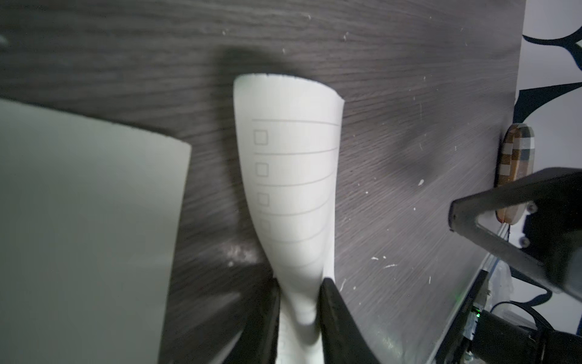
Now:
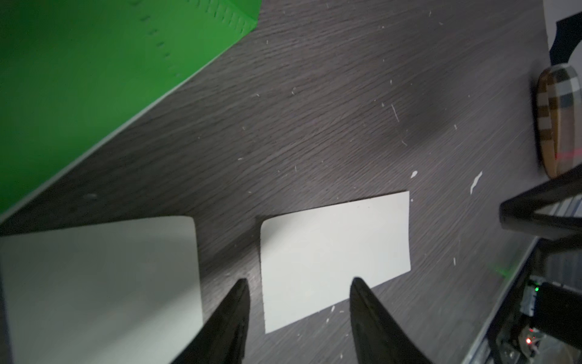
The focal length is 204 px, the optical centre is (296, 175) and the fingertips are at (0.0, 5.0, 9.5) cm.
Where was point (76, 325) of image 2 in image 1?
out of view
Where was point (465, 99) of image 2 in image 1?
[465, 125]
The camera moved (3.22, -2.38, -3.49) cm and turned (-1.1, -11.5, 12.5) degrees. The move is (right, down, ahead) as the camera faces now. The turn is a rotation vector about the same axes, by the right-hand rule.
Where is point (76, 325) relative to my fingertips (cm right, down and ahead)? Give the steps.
Match in image 1: out of view, so can't triangulate
Estimated depth ≈ 8.9 cm
Right of the camera ≈ -9.6 cm
Down from the camera ≈ 6.1 cm
From the fingertips = (right, down, depth) - fingertips = (-9.6, 6.1, 8.9) - (0.0, 5.0, 9.5) = (-9.6, 1.1, -0.6) cm
Between the fingers? no
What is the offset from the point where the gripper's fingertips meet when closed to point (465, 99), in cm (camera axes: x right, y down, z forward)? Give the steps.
Match in image 1: (465, 125)
Lens distortion: small
Without the rotation = (465, 125) rotated by (1.1, 11.5, -12.5) degrees = (530, 61)
Shift in x = 530 - 465 = 65 px
Pixels from centre = 530 - 296 = 234 px
Depth = (focal length * move right - pixels from centre * move ahead) / shift = (204 * 3.22 - 234 * (-3.49)) / 65 = (656.88 - (-816.66)) / 65 = 1473.54 / 65 = 22.7 cm
Right of the camera ≈ 18.8 cm
Down from the camera ≈ -7.8 cm
From the fingertips = (right, down, depth) - fingertips = (18.8, -7.8, 22.7) - (0.0, 5.0, 9.5) = (18.8, -12.8, 13.2) cm
Between the fingers? no
